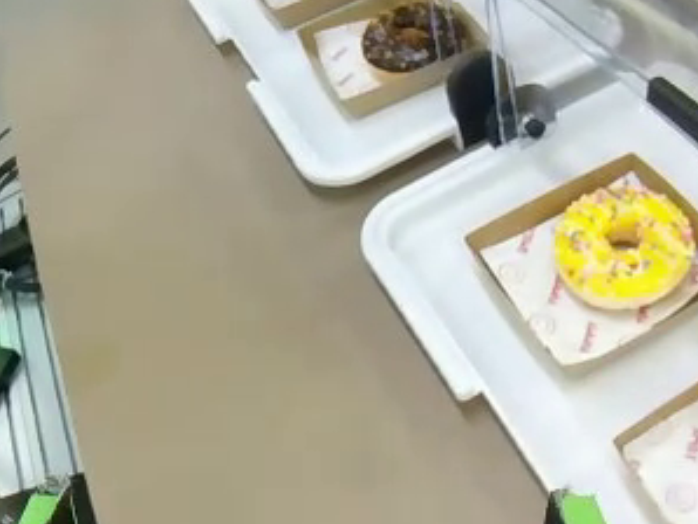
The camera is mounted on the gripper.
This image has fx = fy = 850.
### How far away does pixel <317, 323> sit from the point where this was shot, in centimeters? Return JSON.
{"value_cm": 60.6}

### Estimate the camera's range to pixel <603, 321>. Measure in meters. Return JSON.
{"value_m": 0.537}

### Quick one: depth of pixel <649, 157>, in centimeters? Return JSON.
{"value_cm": 60.9}

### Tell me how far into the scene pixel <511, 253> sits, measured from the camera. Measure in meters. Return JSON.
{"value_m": 0.586}

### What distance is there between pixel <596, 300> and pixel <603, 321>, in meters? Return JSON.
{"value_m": 0.017}

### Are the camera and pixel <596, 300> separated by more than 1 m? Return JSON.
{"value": false}

